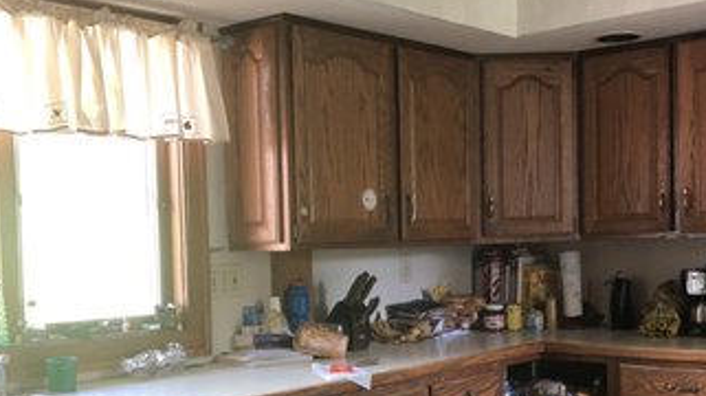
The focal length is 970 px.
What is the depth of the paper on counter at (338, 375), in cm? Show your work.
Opposite edges: (311, 366), (373, 380)
Actual size ≈ 18.6 cm
Size in pixels = √((373 - 311)² + (380 - 366)²) = 64 px
Depth = focal length · actual size / size in pixels = 970 · 18.6 / 64 = 281.9 cm
